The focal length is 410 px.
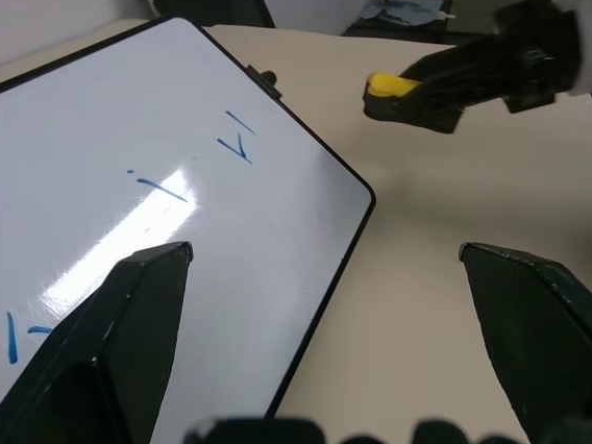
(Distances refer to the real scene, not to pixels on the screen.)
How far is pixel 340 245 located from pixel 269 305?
0.231 ft

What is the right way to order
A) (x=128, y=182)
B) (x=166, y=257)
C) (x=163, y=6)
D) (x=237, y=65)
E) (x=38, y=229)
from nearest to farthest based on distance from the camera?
(x=166, y=257), (x=38, y=229), (x=128, y=182), (x=237, y=65), (x=163, y=6)

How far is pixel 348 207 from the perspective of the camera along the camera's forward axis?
0.288 meters

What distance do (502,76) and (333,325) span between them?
174 millimetres

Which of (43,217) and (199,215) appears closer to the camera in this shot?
(43,217)

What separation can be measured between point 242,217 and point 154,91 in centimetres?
9.3

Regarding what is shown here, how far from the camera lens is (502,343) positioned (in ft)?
0.277

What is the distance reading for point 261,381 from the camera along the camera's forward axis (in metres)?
0.197

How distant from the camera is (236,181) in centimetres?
24.5

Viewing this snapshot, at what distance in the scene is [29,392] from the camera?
2.18 inches

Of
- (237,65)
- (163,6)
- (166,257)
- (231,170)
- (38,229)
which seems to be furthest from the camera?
(163,6)

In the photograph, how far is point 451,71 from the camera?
25.6 cm

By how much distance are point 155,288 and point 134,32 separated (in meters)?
0.236

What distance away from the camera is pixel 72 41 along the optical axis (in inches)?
28.26

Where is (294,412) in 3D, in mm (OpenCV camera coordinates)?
(-1, 94, 202)

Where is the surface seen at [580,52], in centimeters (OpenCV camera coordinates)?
(15.5, -9.3, 22.4)

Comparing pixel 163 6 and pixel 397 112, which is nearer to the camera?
pixel 397 112

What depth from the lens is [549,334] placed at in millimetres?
71

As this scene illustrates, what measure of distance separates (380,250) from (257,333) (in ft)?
0.385

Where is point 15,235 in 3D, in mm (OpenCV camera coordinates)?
(-117, 5, 170)

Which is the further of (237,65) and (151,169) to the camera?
(237,65)

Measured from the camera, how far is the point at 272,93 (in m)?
0.299

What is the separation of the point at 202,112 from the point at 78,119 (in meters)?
0.073
